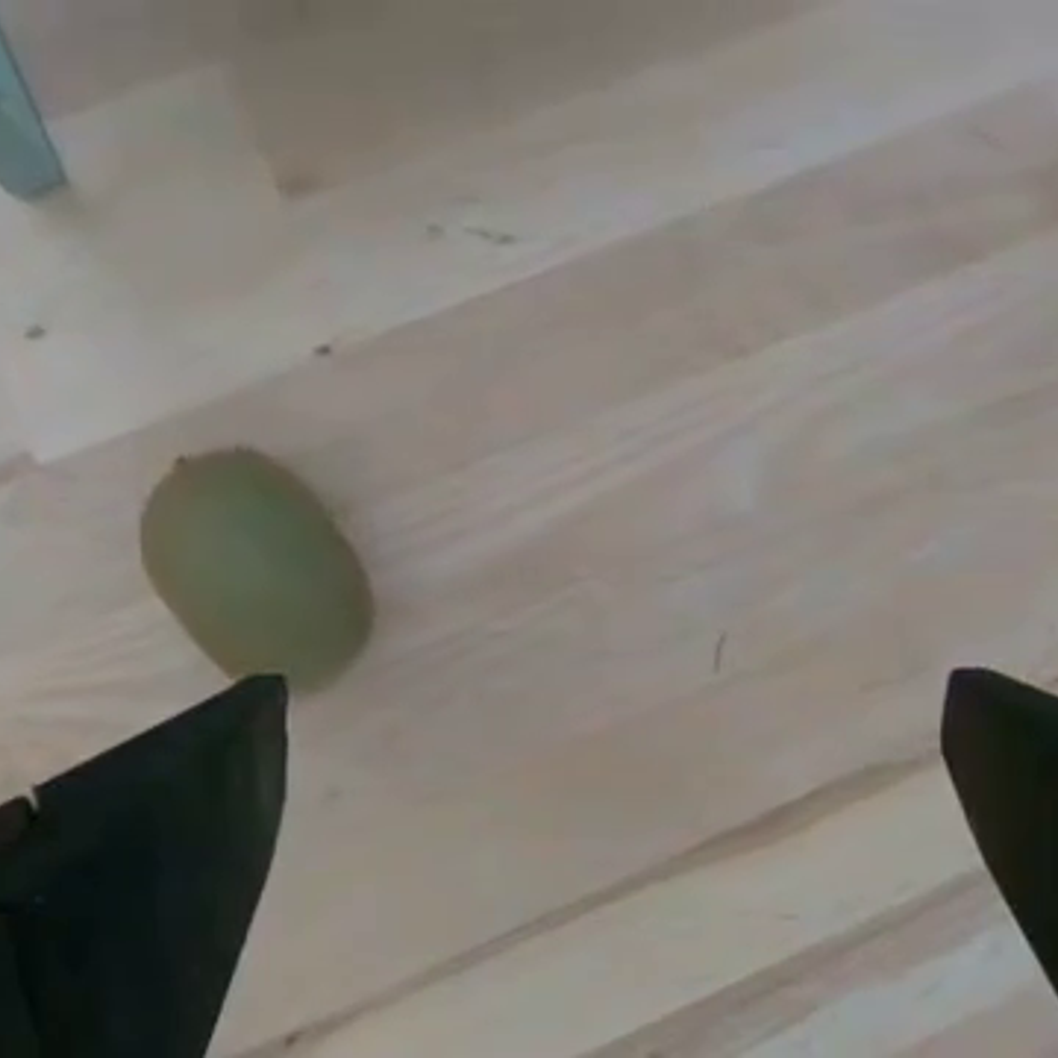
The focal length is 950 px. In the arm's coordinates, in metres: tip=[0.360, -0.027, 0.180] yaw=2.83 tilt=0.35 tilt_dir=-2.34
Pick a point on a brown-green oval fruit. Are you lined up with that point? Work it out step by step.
Brown-green oval fruit: at (254, 562)
Spot straight below the gripper: (463, 578)
Gap right in the picture ≈ -0.058 m
Gap up in the picture ≈ 0.008 m
Picture right, in the arm's axes = (cos(yaw), sin(yaw)) = (cos(2.83), sin(2.83)) = (-0.952, 0.307)
Picture up, in the arm's axes = (-sin(yaw), cos(yaw)) = (-0.307, -0.952)
Move = gap right × picture right + gap up × picture up = -0.058 × (-0.952, 0.307) + 0.008 × (-0.307, -0.952) = (0.053, -0.025) m
Target = tip + move = (0.360, -0.027) + (0.053, -0.025) = (0.413, -0.052) m
Length of the move = √(0.053² + (-0.025)²) = 0.059 m
Lined up (within 0.02 m)? 0.059 ≥ 0.02, so no
